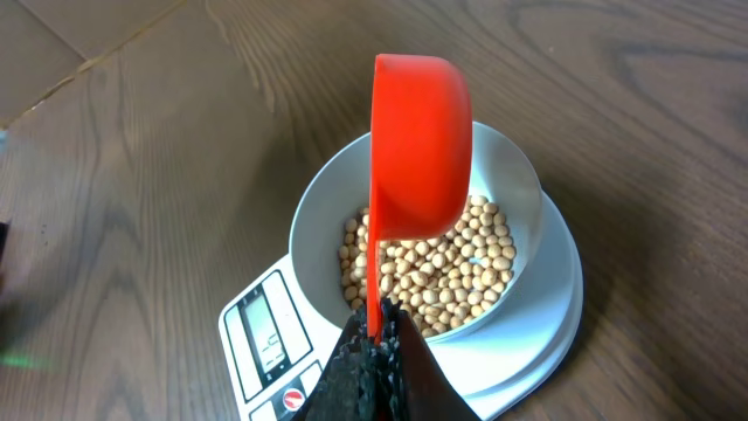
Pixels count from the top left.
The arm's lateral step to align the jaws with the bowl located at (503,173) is 65 mm to the right.
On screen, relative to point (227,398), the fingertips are higher.
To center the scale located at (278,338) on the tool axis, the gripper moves 59 mm to the left and 104 mm down.
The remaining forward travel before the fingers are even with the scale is 112 mm.
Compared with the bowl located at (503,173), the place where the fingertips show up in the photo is lower.
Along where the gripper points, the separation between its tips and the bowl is 106 mm.
